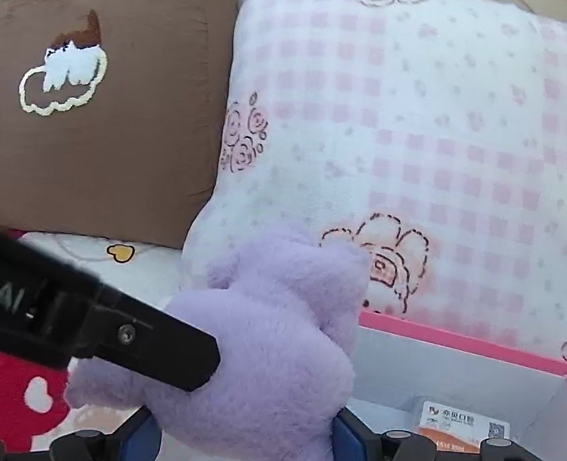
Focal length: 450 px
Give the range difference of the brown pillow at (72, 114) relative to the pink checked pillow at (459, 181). 11.0 cm
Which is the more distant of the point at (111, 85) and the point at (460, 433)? The point at (111, 85)
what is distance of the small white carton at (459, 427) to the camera 32.0 cm
